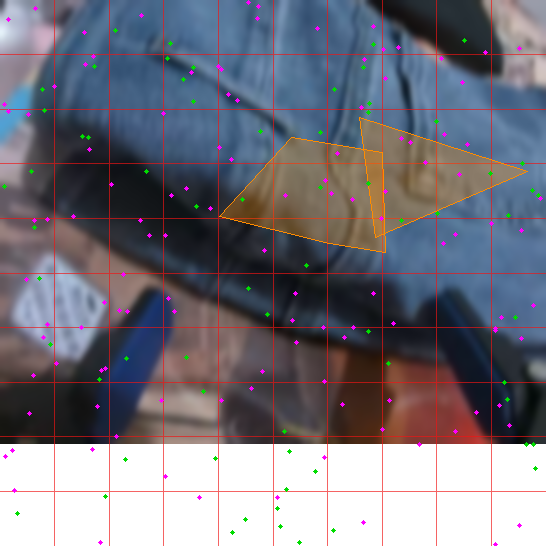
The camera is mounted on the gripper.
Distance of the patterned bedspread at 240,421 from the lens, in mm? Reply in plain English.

It's about 106 mm away.

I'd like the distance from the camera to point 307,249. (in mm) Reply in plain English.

Roughly 105 mm from the viewpoint.

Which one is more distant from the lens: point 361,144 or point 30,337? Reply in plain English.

Point 361,144 is farther.

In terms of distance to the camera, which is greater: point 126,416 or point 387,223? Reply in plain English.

Probably point 387,223.

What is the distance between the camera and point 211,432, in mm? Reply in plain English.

102 mm from the camera.

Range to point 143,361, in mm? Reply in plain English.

Close to 87 mm.

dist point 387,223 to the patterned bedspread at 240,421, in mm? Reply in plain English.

About 82 mm apart.

